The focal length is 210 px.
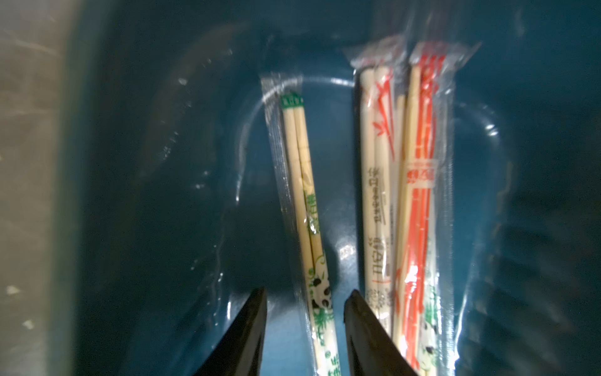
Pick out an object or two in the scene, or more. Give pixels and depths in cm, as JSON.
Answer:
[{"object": "red-orange pairs", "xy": [417, 178], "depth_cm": 9.1}]

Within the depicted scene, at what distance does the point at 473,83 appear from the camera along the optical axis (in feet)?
0.28

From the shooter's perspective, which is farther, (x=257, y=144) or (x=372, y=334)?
(x=257, y=144)

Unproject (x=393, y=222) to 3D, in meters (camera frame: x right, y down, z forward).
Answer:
(0.042, 0.017, 0.095)

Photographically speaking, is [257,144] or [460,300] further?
[460,300]

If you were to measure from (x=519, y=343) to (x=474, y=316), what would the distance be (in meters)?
0.02

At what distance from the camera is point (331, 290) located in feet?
0.34

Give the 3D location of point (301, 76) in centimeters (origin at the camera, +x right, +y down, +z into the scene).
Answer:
(0.0, -4.2, 8.8)

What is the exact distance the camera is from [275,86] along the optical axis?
0.09 m

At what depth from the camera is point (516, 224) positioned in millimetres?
96

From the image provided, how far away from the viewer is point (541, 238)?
8.8 centimetres

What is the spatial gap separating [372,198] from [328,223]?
0.076 feet

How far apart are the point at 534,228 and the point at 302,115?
0.357 feet

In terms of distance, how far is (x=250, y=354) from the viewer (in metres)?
0.07

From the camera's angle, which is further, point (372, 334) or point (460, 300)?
point (460, 300)

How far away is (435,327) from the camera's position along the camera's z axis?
0.10 m

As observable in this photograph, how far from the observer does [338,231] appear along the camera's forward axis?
0.336 ft

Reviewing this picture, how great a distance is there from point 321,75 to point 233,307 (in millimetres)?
107
